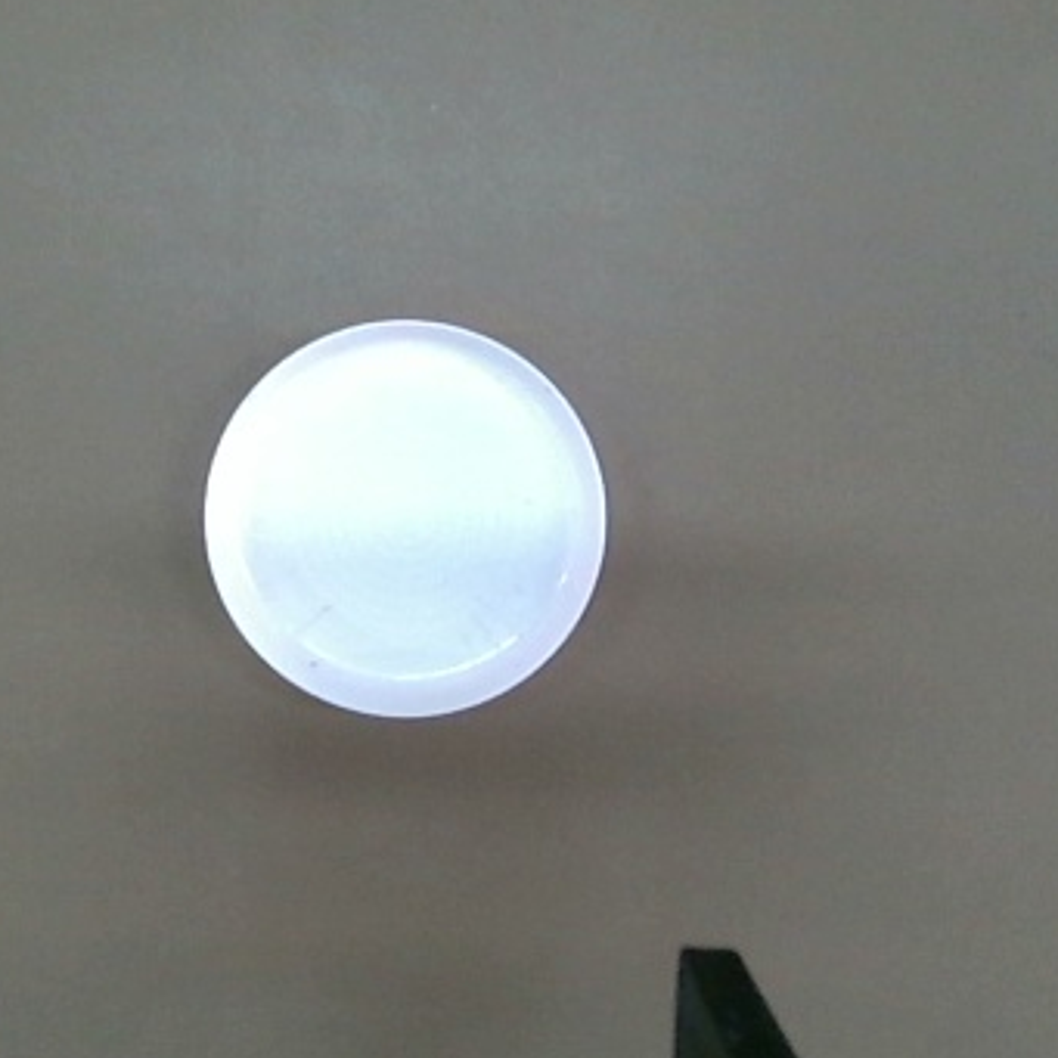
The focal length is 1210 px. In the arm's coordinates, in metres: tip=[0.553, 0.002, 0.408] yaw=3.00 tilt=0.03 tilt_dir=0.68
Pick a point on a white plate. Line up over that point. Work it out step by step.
White plate: pixel (401, 485)
Going straight down, the gripper lands at: (402, 545)
Error right in the picture ≈ 0.000 m
Error up in the picture ≈ 0.028 m
Picture right, in the arm's axes = (cos(yaw), sin(yaw)) = (cos(3.00), sin(3.00)) = (-0.990, 0.141)
Picture up, in the arm's axes = (-sin(yaw), cos(yaw)) = (-0.141, -0.990)
Move = error right × picture right + error up × picture up = 0.000 × (-0.990, 0.141) + 0.028 × (-0.141, -0.990) = (-0.004, -0.028) m
New position = tip + move = (0.553, 0.002) + (-0.004, -0.028) = (0.549, -0.026) m
Length of the move = √((-0.004)² + (-0.028)²) = 0.028 m
Lined up already (within 0.02 m)? 0.028 ≥ 0.02, so no
